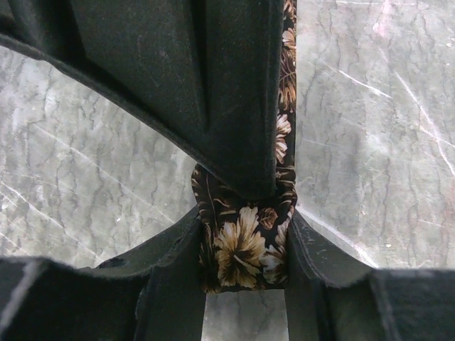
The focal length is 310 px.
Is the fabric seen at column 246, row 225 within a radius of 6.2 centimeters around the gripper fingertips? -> yes
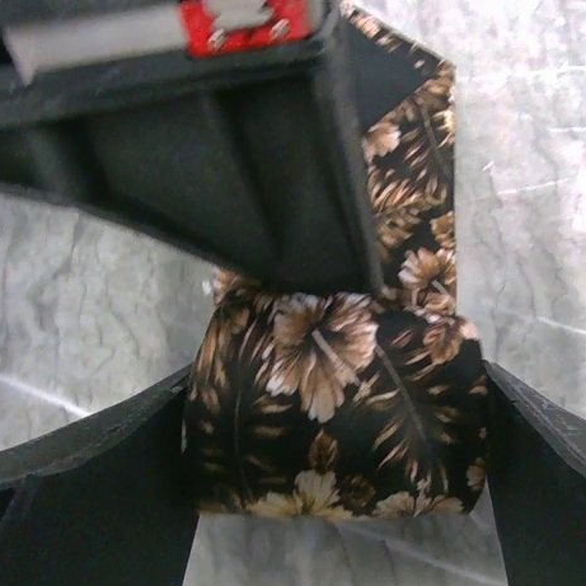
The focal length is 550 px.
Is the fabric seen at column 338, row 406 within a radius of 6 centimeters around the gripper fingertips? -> yes
